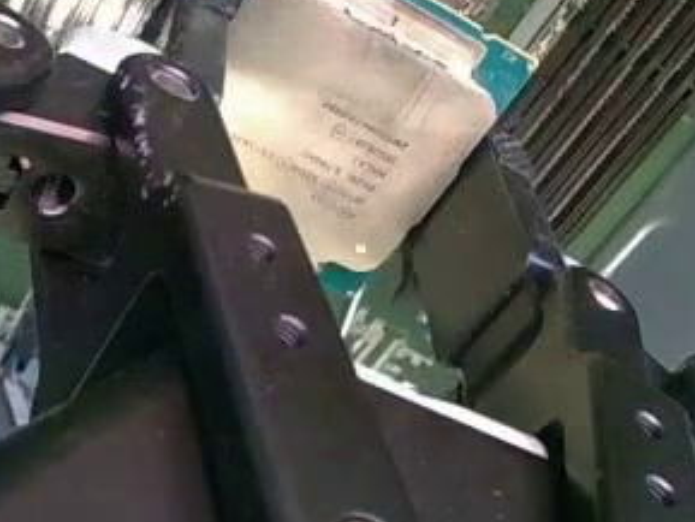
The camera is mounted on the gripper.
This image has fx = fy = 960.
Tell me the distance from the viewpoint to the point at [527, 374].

118 mm from the camera.

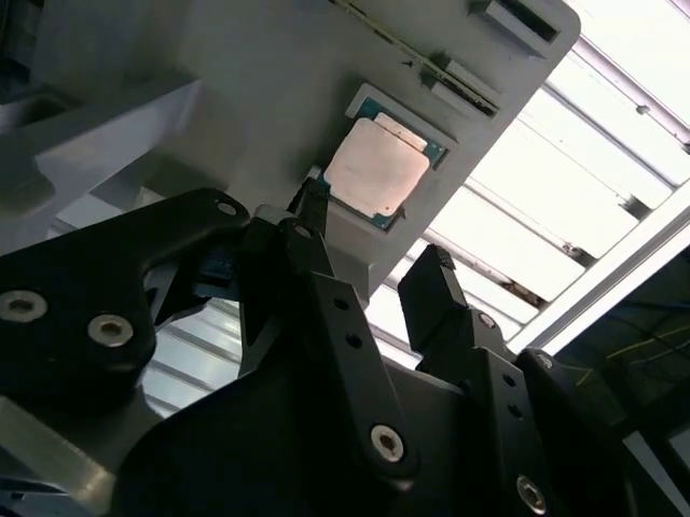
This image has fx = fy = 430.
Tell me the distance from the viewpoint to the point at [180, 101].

199 mm from the camera.

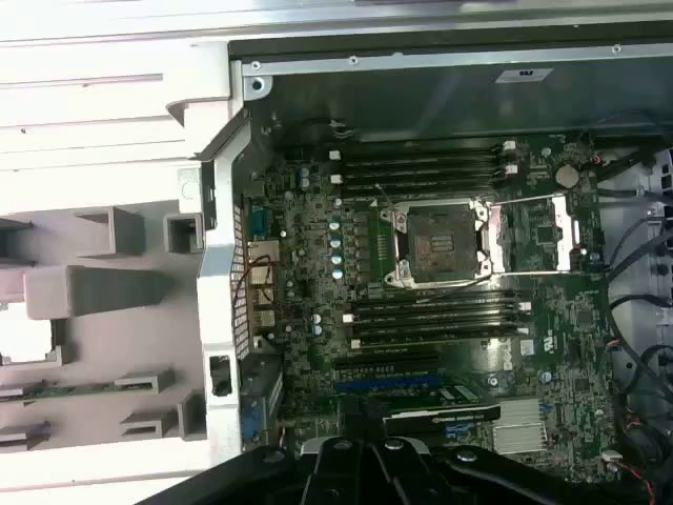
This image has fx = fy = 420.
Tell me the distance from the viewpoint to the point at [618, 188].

385 mm from the camera.

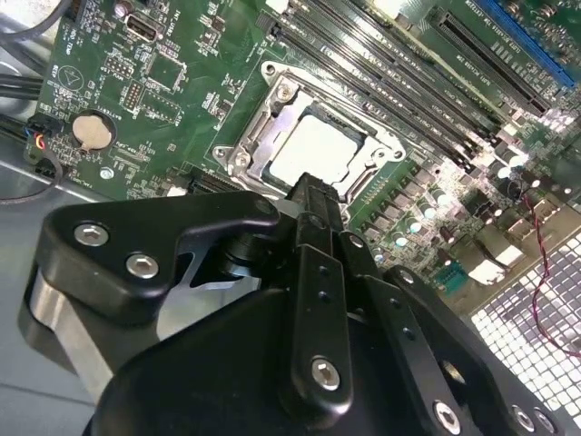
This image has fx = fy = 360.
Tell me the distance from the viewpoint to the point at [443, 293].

291 mm from the camera.

